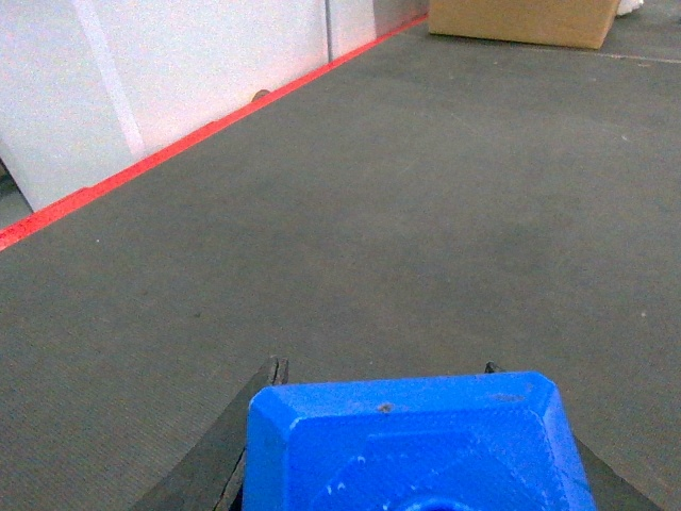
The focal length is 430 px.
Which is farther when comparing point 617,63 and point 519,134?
point 617,63

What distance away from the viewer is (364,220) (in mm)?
518

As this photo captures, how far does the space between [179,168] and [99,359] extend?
36.3 centimetres

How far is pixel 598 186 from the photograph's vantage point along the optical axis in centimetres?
56.3

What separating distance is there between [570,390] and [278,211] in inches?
14.80

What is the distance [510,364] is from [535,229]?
0.681 feet

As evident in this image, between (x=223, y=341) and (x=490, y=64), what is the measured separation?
947 millimetres

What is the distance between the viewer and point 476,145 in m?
0.67

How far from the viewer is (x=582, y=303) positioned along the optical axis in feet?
1.31

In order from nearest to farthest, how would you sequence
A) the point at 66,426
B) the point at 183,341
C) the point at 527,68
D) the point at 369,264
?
the point at 66,426 < the point at 183,341 < the point at 369,264 < the point at 527,68

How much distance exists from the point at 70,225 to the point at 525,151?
644 mm

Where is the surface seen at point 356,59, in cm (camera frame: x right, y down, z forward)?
(2.0, -53.3, 107.7)

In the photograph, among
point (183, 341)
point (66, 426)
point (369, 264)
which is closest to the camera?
point (66, 426)

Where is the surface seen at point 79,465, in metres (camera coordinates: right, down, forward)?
(-0.188, 0.137, 0.297)

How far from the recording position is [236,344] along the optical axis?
0.38 metres

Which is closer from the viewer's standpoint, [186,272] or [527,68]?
[186,272]

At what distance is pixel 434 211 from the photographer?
52.9 cm

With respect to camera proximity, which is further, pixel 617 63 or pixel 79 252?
pixel 617 63

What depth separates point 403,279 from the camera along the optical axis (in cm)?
43.3

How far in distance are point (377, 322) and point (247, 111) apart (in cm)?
60.7

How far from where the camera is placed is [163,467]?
0.946ft

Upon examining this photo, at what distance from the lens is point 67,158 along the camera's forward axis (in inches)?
24.04

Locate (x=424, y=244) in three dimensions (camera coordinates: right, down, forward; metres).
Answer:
(0.083, -0.027, 0.477)
